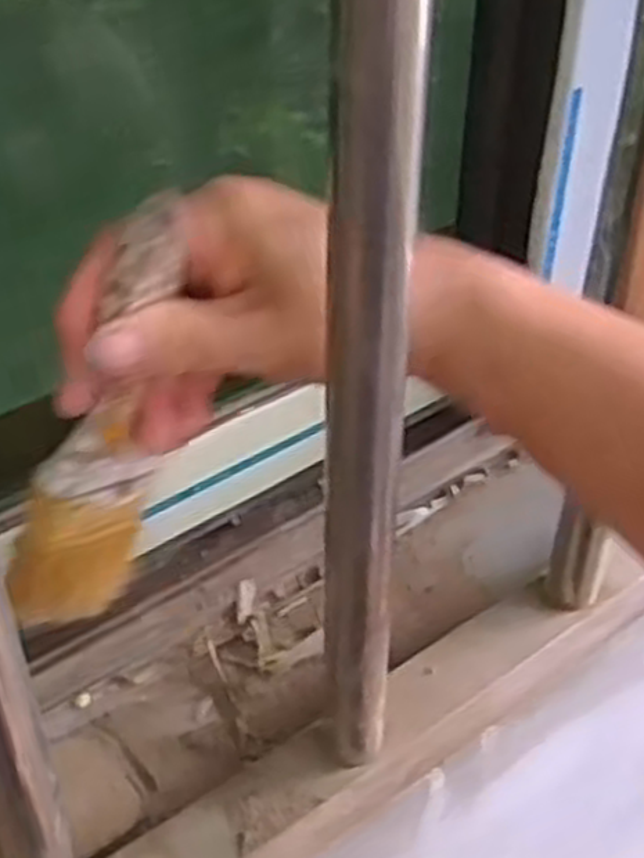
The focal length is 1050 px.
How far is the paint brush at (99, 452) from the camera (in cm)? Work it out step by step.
Edge pixels: (170, 189), (55, 622)
Real size across the view ~ 14.5 cm
Apparent size = sqrt((170 - 55)**2 + (622 - 189)**2) = 448 px
Depth = focal length * real size / apparent size = 1050 * 14.5 / 448 = 34.0 cm
